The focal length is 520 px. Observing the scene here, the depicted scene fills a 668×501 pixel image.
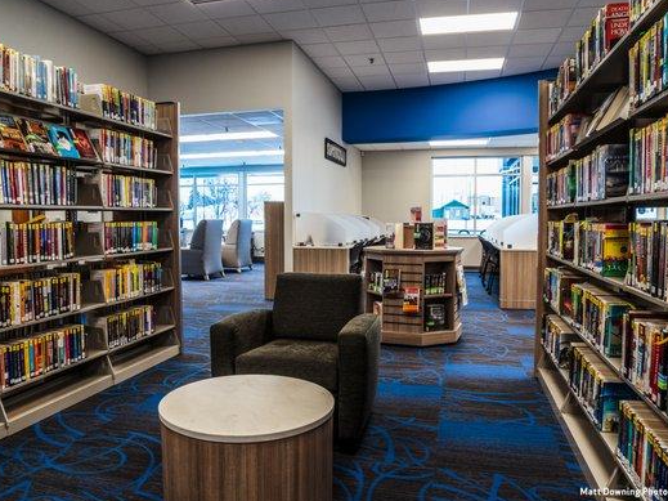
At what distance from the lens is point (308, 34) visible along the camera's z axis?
20.4 ft

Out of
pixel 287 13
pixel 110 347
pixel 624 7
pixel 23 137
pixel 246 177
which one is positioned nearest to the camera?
pixel 624 7

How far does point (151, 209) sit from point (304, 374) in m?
2.24

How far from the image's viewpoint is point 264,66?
21.5 ft

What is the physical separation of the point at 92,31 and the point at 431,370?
5041mm

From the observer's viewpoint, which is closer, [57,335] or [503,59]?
[57,335]

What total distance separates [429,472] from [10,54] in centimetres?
317

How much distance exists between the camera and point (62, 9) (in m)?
5.21

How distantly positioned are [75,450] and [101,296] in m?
1.27

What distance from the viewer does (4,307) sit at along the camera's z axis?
2.91 m

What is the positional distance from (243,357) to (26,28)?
13.3 ft

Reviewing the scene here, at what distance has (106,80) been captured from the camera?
6.03 metres

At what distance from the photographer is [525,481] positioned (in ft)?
7.92

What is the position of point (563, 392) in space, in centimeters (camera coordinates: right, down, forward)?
(145, 90, 333)

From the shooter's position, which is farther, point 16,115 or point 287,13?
point 287,13

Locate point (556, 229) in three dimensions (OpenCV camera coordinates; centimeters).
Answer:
(146, -13, 345)

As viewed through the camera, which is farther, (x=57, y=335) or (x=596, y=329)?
(x=57, y=335)

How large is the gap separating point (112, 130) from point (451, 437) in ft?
10.3

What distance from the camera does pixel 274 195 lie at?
606 inches

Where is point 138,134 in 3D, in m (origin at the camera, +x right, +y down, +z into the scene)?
(-1.59, -0.94, 4.24)

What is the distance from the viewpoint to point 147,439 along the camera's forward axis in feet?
9.24

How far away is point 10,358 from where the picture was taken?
9.63 feet

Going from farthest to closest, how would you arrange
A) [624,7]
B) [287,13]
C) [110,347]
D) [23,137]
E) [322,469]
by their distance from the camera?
[287,13] > [110,347] > [23,137] > [624,7] > [322,469]
